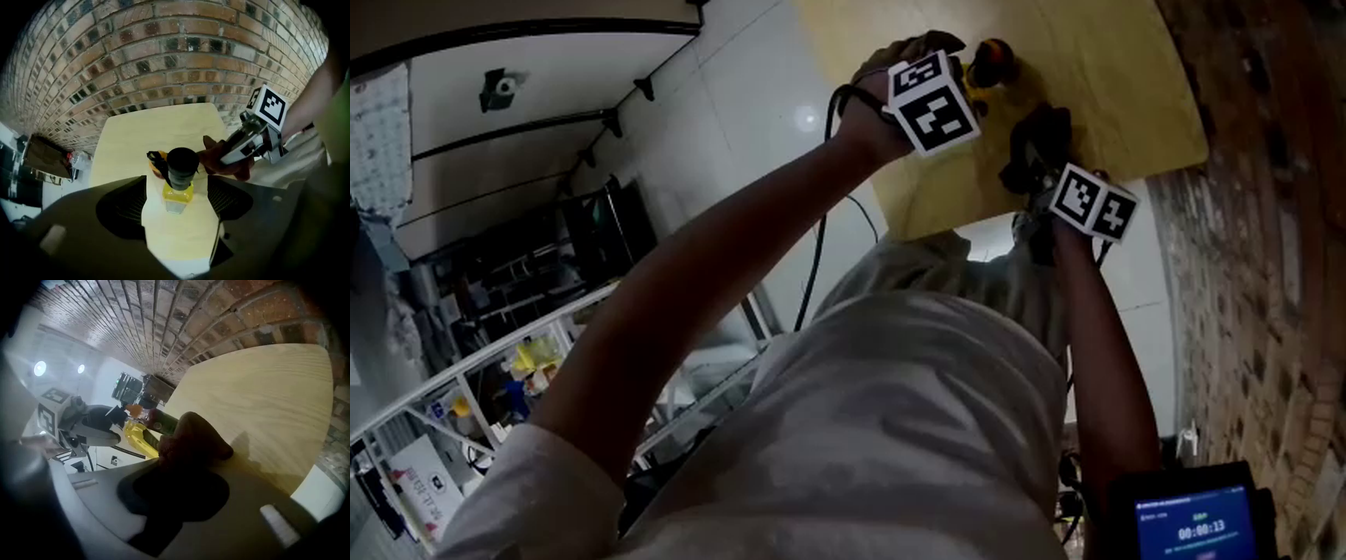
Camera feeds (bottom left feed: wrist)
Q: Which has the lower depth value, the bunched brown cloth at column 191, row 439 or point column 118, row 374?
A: The bunched brown cloth at column 191, row 439
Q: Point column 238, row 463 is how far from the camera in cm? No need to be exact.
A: 9 centimetres
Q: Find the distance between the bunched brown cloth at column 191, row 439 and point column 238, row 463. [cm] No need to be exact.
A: 8 centimetres
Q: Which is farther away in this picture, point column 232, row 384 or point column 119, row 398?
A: Point column 119, row 398
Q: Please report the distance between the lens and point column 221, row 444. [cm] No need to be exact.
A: 11 centimetres
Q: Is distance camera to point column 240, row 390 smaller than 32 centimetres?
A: Yep
